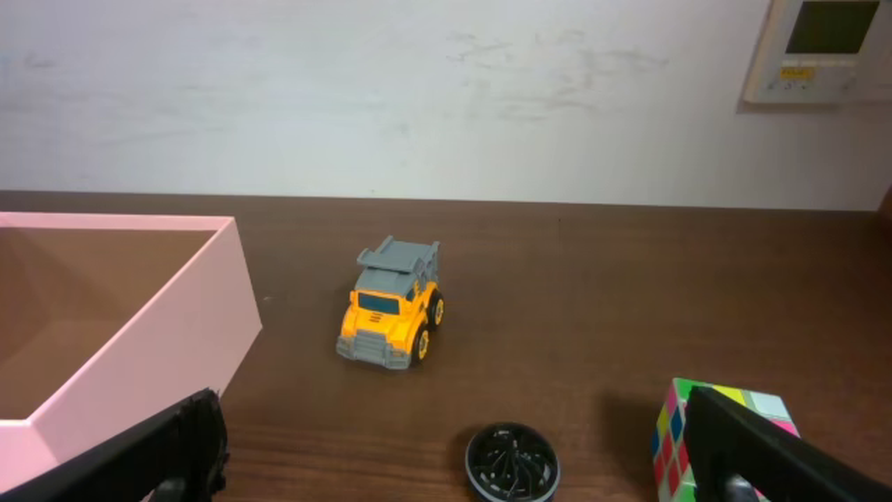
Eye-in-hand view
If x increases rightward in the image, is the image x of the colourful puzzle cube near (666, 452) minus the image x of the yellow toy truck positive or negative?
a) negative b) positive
b
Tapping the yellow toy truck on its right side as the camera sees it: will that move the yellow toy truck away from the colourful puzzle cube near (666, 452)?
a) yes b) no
a
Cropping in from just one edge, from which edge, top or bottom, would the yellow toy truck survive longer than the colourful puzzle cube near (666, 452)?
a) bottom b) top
a
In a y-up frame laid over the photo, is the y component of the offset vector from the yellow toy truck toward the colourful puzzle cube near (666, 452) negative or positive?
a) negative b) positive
a
